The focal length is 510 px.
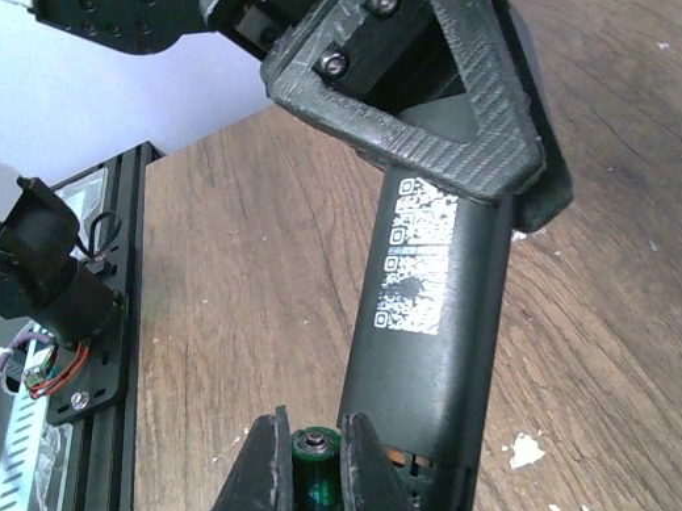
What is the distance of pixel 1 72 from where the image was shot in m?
0.60

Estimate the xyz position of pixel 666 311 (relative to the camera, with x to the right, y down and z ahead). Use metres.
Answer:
(0.198, 0.034, 0.312)

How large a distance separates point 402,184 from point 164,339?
362 millimetres

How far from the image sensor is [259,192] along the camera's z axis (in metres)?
0.53

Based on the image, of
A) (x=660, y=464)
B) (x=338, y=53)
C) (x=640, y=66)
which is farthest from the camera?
(x=640, y=66)

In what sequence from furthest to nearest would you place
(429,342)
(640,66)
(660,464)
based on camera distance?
(640,66), (660,464), (429,342)

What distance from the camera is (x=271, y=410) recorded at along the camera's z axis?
36.2cm

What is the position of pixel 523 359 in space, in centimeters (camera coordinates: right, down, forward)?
(11.5, 6.5, 32.3)

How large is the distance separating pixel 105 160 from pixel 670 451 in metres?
0.71

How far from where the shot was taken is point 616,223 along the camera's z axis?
0.36 meters

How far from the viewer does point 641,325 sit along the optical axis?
31.2 cm

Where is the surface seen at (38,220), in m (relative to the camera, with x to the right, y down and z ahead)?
(-0.238, -0.028, 0.396)

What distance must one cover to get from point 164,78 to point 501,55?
0.62m

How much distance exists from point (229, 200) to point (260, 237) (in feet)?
0.27

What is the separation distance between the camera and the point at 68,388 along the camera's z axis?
42.9cm

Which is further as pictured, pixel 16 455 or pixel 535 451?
pixel 16 455

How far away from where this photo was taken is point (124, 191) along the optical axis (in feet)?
2.07

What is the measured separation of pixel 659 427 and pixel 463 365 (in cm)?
22.5

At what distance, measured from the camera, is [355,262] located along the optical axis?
0.42m

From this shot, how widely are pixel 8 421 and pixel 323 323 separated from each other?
29.8cm

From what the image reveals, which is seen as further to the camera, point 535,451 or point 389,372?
point 535,451

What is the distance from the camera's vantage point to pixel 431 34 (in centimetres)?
14.6

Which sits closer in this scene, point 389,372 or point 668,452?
point 389,372
